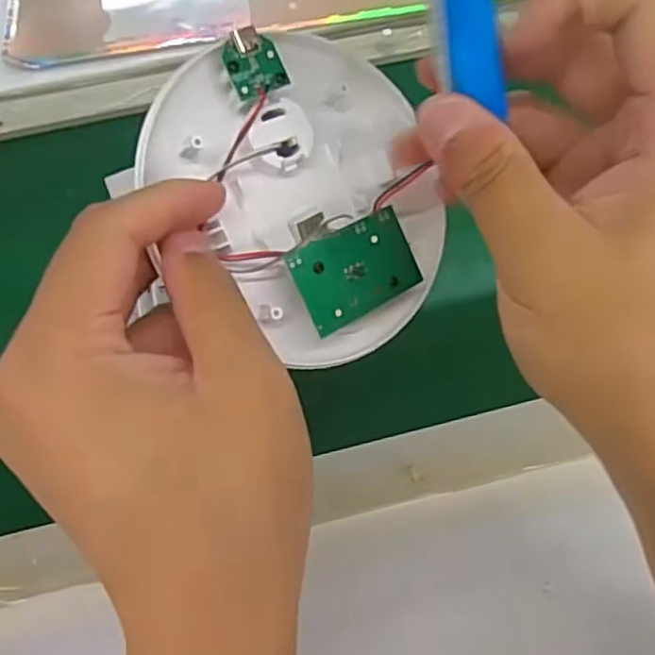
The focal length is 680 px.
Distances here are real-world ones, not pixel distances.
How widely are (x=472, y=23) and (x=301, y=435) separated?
120mm

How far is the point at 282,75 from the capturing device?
21.9 centimetres

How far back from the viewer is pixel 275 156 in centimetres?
21.8

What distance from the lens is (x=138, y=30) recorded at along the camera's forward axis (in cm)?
53.1

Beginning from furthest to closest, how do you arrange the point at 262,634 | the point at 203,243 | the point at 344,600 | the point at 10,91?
the point at 10,91, the point at 344,600, the point at 203,243, the point at 262,634

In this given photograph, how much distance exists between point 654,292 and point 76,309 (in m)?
0.142

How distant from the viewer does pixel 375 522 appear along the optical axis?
1.028ft

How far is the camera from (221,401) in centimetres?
17.0

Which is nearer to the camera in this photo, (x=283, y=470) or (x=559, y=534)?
(x=283, y=470)

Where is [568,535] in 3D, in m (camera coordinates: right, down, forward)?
(0.111, 0.096, 0.313)

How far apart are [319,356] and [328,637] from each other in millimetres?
140

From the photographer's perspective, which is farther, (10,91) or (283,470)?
(10,91)

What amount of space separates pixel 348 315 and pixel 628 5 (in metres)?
0.114

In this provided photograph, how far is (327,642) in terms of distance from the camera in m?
0.291

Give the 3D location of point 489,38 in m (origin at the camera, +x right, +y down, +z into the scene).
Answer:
(0.044, -0.079, 0.184)

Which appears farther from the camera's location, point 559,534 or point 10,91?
point 10,91

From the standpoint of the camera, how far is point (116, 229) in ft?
0.567

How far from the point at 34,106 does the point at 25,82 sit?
0.019 meters

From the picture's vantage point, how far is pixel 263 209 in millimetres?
225

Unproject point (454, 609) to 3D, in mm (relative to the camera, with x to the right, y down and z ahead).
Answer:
(57, 128, 307)

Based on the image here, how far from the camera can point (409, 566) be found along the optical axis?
0.311 m

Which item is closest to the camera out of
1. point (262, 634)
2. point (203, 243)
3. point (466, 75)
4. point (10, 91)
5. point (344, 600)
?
point (262, 634)
